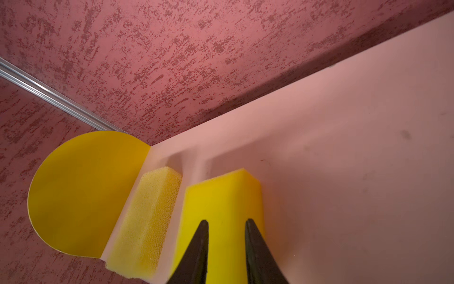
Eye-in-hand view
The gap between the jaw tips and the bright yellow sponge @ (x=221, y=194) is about 3.3 centimetres.
